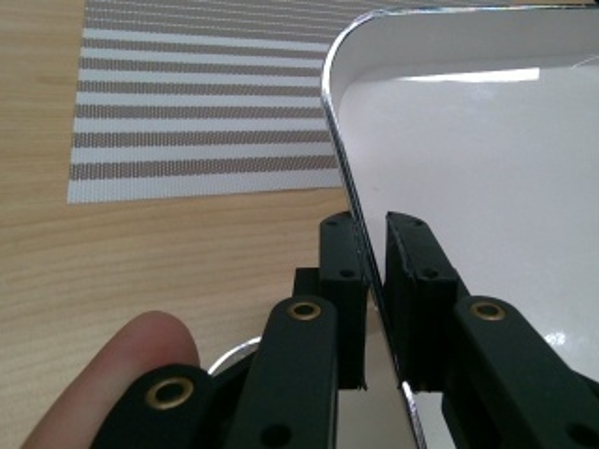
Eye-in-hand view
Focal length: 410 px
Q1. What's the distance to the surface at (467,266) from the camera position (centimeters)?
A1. 12.8 cm

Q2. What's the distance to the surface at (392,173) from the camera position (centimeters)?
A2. 14.0 cm

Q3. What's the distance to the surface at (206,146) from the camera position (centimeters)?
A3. 23.8 cm

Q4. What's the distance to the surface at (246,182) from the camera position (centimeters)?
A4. 22.7 cm

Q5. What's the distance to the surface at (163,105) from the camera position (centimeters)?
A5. 25.2 cm

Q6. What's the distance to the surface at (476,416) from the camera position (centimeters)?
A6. 6.2 cm

